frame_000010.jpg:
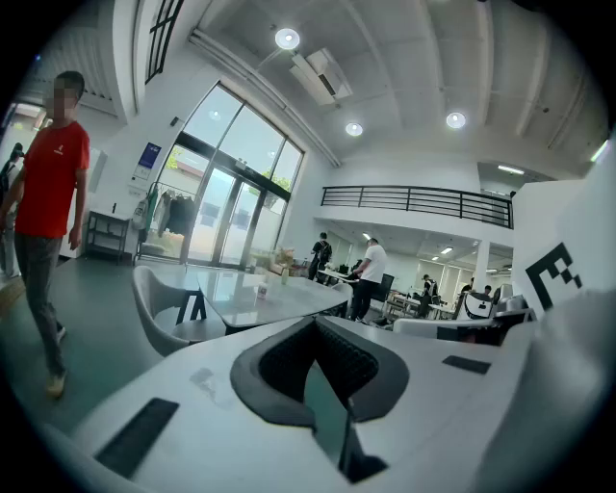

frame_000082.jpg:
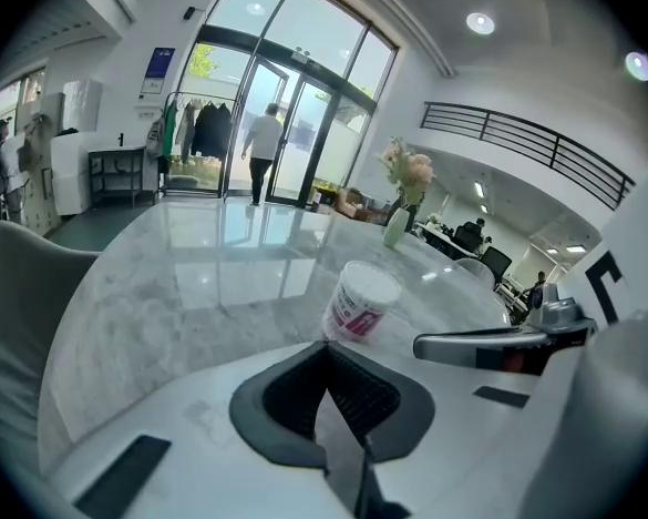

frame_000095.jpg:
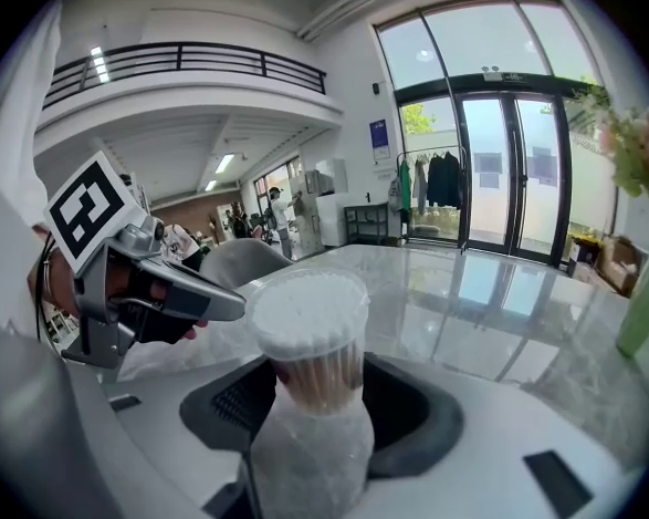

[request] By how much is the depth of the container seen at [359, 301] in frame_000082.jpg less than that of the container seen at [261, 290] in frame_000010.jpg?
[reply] 61 cm
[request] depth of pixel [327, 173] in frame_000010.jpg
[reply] Approximately 551 cm
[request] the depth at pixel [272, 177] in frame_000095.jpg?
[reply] Approximately 496 cm
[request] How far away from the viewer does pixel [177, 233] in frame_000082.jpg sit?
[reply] Approximately 22 cm
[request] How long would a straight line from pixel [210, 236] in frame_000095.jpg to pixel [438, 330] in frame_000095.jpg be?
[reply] Approximately 654 cm
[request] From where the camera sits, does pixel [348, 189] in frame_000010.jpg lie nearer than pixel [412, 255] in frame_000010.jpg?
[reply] Yes
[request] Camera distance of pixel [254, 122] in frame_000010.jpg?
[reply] Approximately 313 cm
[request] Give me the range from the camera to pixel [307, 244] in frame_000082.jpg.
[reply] Approximately 34 cm
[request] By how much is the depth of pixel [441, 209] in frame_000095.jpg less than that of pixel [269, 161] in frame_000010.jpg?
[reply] 140 cm
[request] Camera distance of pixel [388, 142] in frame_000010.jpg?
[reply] Approximately 380 cm
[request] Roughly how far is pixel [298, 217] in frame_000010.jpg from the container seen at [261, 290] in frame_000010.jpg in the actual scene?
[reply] Approximately 420 cm
